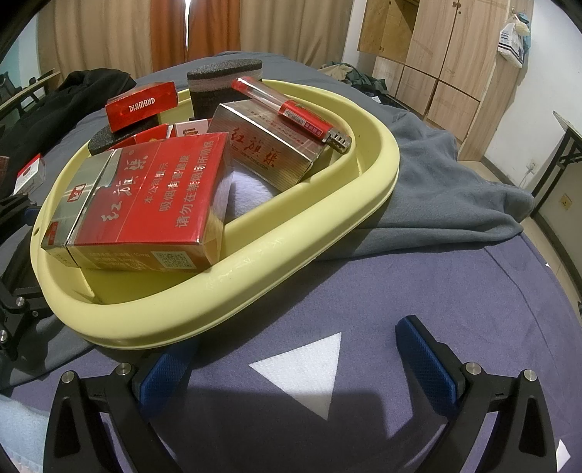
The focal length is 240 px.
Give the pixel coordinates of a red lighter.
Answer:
(292, 114)

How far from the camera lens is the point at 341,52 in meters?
1.55

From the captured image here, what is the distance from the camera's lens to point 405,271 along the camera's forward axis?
15.1cm

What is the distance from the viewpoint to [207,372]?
0.340 ft

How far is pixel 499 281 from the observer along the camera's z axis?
0.459 feet

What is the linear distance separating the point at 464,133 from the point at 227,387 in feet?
6.66

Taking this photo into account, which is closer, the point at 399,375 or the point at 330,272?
the point at 399,375

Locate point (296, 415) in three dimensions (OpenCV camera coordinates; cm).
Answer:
(0.2, 8.6, 9.4)

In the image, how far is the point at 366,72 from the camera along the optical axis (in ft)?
6.12

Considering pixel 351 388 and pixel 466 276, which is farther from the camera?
pixel 466 276

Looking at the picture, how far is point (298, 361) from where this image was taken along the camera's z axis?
0.11m

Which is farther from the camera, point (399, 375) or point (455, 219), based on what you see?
point (455, 219)

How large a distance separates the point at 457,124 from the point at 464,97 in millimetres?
224

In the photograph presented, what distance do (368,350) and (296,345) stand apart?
0.04m

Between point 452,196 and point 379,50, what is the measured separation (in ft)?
7.42

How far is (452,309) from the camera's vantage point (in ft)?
0.43

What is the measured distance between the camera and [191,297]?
0.07 meters

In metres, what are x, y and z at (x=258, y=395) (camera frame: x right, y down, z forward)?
(-0.016, 0.077, 0.099)
